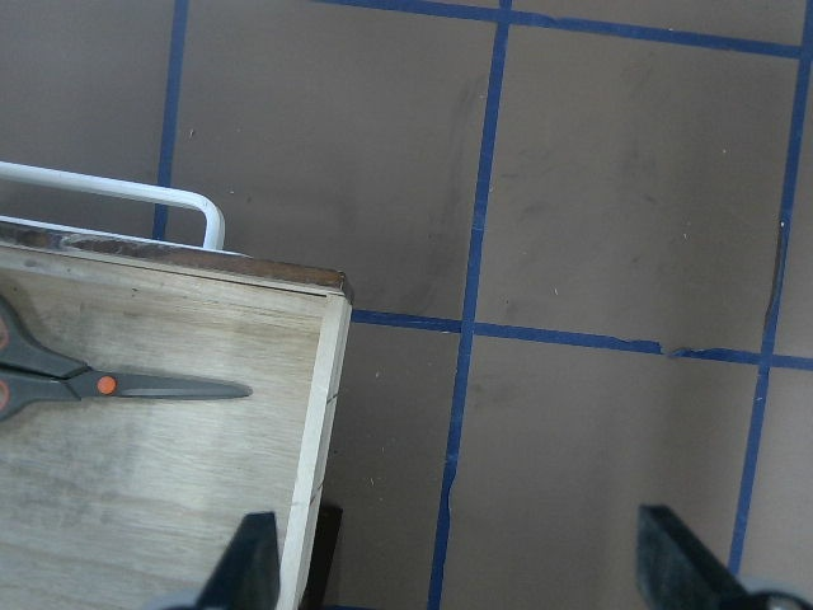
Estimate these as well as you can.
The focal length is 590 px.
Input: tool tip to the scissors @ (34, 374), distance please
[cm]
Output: 28.9 centimeters.
